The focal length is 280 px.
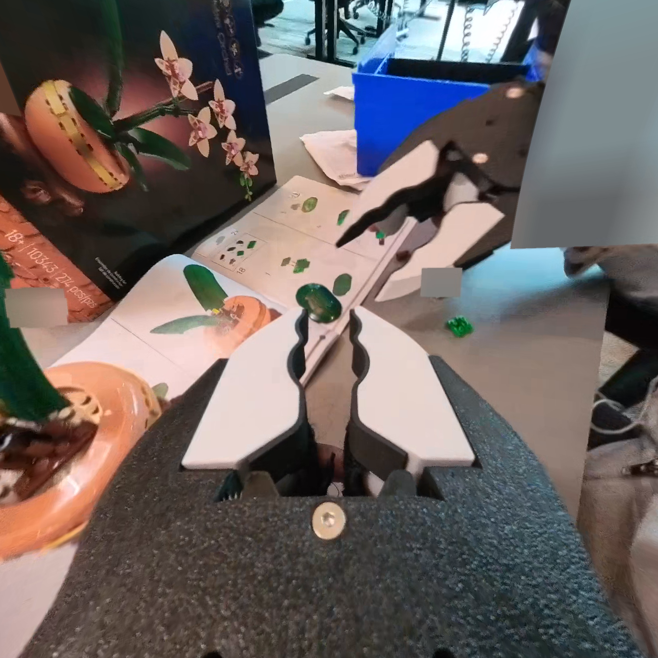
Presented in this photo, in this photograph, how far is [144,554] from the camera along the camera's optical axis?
46mm

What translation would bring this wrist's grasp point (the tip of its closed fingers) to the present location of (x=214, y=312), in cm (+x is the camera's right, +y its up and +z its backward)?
(-9.6, 0.5, -8.6)

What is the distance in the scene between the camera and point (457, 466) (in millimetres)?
62

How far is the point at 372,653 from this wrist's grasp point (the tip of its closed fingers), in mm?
120

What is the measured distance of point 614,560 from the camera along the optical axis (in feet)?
0.607

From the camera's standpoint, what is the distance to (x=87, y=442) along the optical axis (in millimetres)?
121

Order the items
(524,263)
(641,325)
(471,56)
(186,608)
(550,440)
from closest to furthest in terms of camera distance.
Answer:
1. (186,608)
2. (550,440)
3. (524,263)
4. (641,325)
5. (471,56)

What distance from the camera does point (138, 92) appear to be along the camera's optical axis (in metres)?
0.193

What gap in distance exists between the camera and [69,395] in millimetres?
131

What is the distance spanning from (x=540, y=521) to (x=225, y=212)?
343mm

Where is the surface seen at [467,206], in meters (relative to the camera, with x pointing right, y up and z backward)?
(0.088, 0.078, -0.175)

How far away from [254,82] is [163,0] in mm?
92

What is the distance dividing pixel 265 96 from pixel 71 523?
2.185ft

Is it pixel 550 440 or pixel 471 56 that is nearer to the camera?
pixel 550 440

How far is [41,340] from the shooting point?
229mm

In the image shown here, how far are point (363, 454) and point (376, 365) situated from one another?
2.8cm

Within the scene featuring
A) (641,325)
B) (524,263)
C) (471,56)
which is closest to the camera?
(524,263)

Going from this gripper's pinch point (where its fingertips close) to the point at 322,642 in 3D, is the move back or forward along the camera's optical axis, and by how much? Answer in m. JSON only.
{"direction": "back", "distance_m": 0.107}

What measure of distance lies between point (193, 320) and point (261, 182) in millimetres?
202

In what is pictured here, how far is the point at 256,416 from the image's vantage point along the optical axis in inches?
2.92

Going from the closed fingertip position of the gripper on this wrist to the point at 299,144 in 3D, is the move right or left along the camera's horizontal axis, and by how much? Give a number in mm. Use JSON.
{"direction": "left", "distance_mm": 45}

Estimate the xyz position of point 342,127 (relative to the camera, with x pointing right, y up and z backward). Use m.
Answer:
(0.022, 0.332, -0.454)

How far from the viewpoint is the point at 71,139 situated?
176 mm

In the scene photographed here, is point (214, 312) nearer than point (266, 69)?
Yes

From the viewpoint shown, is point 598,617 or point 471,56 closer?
point 598,617

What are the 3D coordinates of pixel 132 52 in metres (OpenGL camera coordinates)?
(-0.129, 0.182, -0.182)

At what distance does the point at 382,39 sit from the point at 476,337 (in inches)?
15.94
